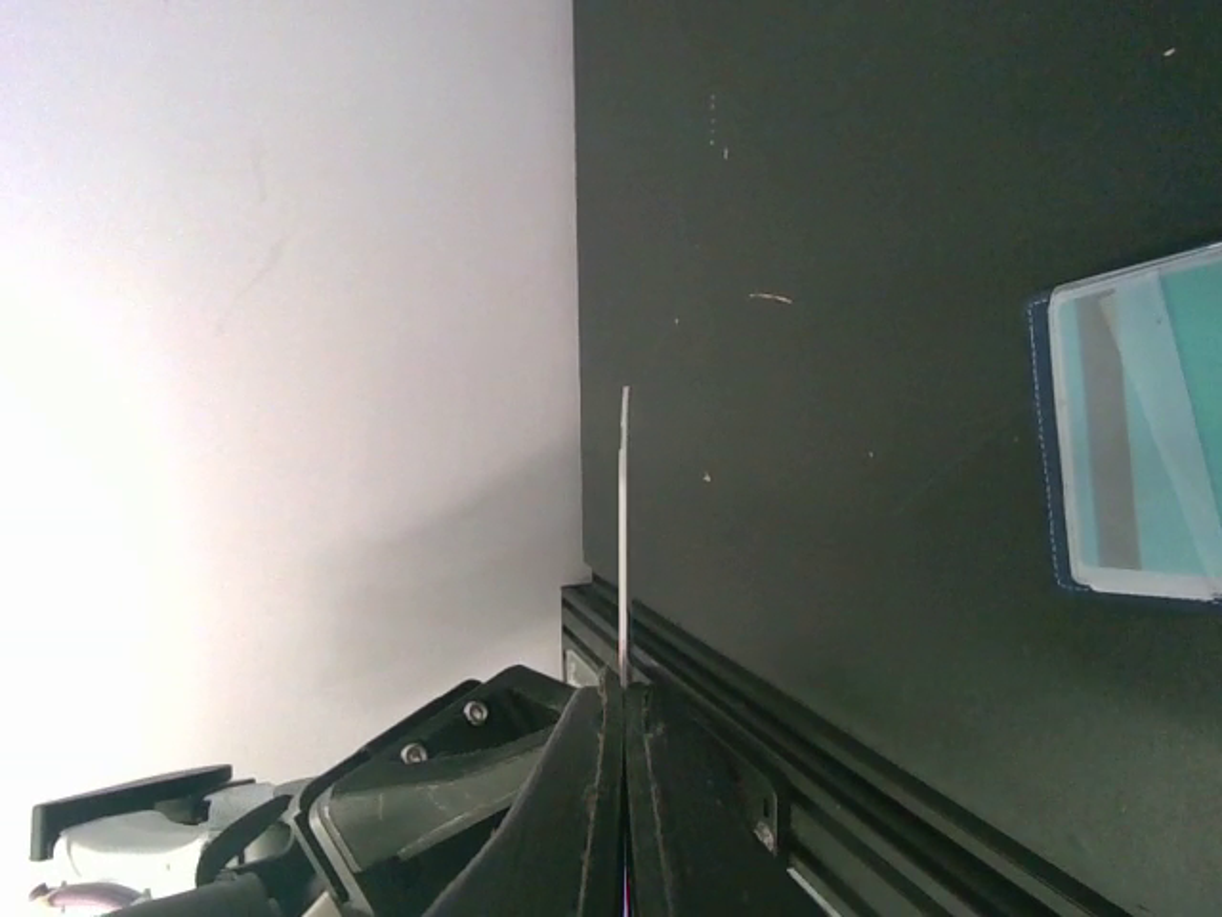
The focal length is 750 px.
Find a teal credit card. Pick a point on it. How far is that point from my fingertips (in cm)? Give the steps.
Where the fingertips would meet: at (625, 721), depth ≈ 9.6 cm
Teal credit card: at (1135, 335), depth ≈ 22.1 cm
Ahead = object depth - fingertip depth = 22.1 - 9.6 = 12.5 cm
Right of the fingertips ≈ 15.7 cm
Down from the fingertips ≈ -7.1 cm
Distance = √(ahead² + right² + down²) = √(12.5² + 15.7² + (-7.1)²) = 21.3 cm
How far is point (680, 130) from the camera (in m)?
0.500
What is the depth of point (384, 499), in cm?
72.8
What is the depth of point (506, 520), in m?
0.772
